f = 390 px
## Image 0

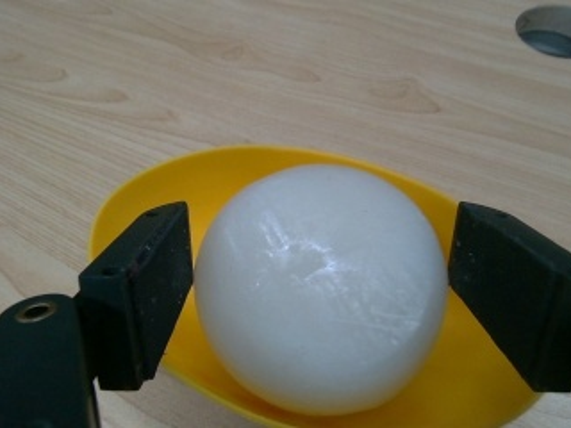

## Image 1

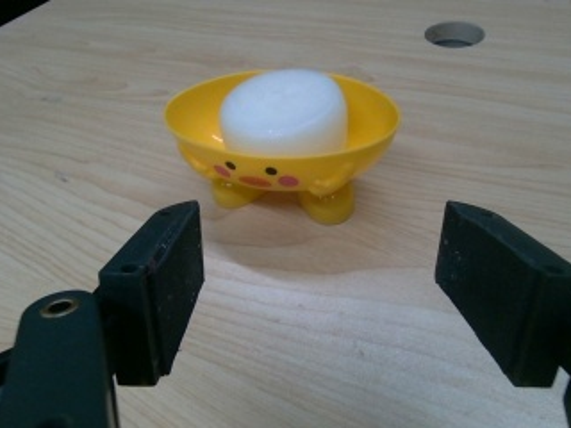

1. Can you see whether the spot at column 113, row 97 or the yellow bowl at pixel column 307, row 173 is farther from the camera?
The spot at column 113, row 97.
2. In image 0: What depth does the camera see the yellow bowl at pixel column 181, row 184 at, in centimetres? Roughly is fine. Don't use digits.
Thirteen centimetres.
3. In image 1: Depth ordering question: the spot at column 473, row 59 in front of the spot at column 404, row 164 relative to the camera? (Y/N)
N.
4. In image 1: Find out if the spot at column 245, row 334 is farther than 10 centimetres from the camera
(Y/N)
Y.
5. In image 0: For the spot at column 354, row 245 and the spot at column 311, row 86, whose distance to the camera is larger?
The spot at column 311, row 86.
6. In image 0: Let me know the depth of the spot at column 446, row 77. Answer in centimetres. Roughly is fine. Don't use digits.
Twenty-one centimetres.
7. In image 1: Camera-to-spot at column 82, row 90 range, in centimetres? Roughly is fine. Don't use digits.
Thirty-six centimetres.
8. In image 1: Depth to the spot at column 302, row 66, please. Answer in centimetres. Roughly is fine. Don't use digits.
Thirty-four centimetres.
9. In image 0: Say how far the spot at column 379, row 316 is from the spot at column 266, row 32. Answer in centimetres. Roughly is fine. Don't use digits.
Twenty-two centimetres.
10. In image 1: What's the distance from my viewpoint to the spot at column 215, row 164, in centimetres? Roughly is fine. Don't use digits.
Nineteen centimetres.
